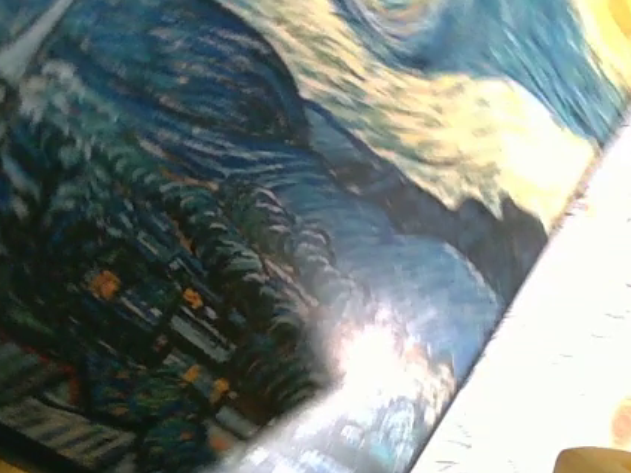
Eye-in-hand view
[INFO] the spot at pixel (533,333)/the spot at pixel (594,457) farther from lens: The spot at pixel (533,333).
